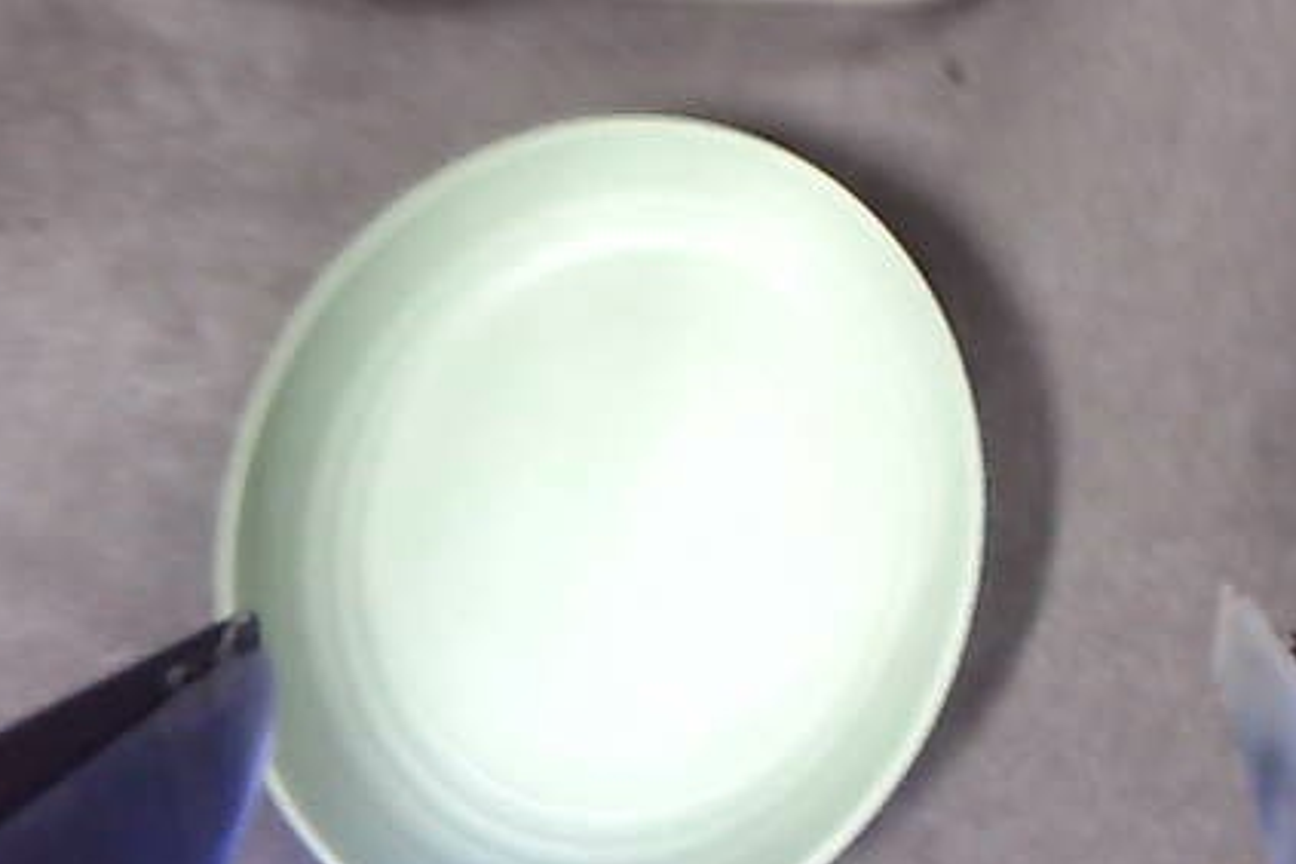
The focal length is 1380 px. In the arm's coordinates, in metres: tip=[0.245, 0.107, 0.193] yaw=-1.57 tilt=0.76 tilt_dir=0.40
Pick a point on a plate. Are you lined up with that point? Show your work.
Plate: at (602, 513)
Going straight down, the gripper lands at: (1042, 756)
Gap right in the picture ≈ -0.106 m
Gap up in the picture ≈ 0.059 m
Picture right, in the arm's axes = (cos(yaw), sin(yaw)) = (cos(-1.57), sin(-1.57)) = (0.001, -1.000)
Picture up, in the arm's axes = (-sin(yaw), cos(yaw)) = (1.000, 0.001)
Move = gap right × picture right + gap up × picture up = -0.106 × (0.001, -1.000) + 0.059 × (1.000, 0.001) = (0.059, 0.106) m
Goal = tip + move = (0.245, 0.107) + (0.059, 0.106) = (0.304, 0.213) m
Distance to move = √(0.059² + 0.106²) = 0.121 m
Lined up (within 0.02 m)? 0.121 ≥ 0.02, so no
